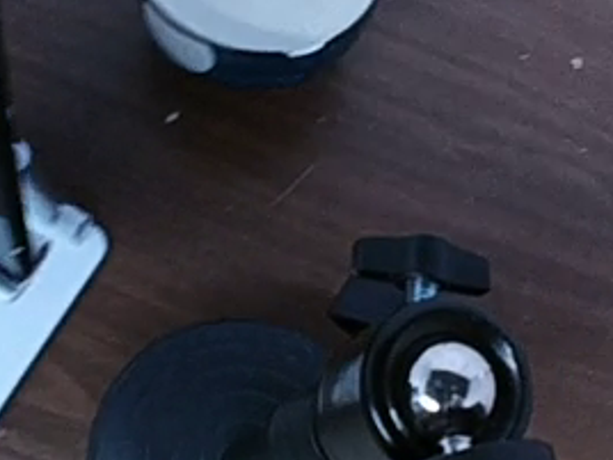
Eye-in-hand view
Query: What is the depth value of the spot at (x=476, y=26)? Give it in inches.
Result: 16.2 inches
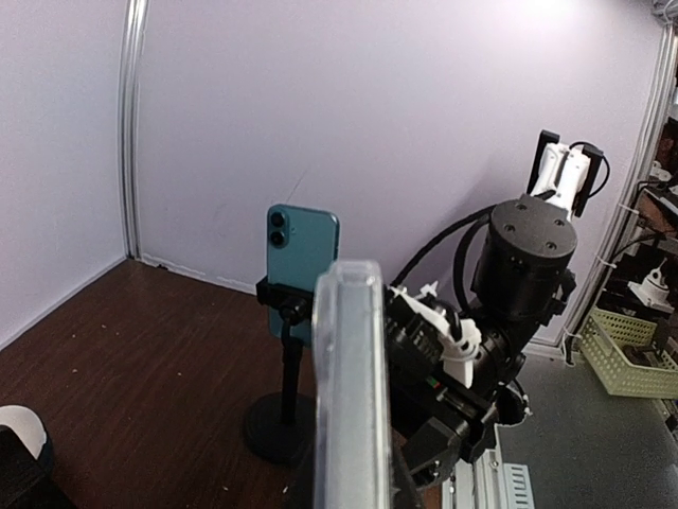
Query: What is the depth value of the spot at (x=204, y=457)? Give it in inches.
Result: 14.2 inches
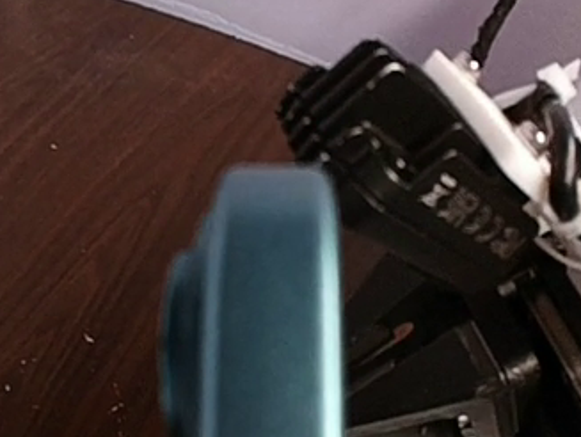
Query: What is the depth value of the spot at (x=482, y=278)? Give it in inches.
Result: 4.5 inches
